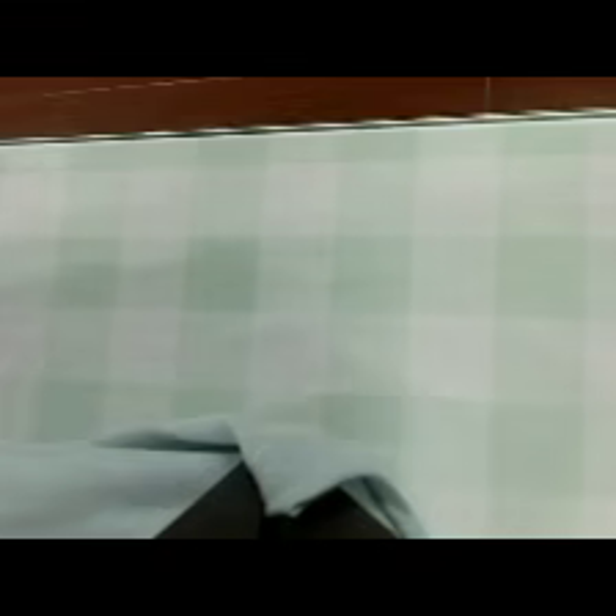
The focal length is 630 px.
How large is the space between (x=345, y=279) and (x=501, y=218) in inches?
3.09

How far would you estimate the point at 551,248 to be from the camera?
0.292 meters

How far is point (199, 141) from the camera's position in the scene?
33.8 centimetres

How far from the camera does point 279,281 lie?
0.318 meters

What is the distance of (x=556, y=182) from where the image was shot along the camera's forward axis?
295 mm

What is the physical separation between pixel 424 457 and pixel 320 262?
0.107 meters

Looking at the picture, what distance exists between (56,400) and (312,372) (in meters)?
0.137

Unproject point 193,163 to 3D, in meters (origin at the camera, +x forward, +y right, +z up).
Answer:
(0.338, -0.039, 0.096)

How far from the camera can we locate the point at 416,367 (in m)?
0.296

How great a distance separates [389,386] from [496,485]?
2.51 inches

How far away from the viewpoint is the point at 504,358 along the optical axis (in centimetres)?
28.8

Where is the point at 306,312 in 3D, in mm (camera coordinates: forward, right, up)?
(313, 20, 15)

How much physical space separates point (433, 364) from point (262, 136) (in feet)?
0.488

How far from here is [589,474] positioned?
271mm

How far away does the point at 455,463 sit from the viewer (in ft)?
0.933

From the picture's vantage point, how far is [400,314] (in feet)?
0.989

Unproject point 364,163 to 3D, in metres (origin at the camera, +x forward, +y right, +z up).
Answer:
(0.316, 0.049, 0.090)

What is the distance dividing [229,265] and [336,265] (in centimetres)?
5.5
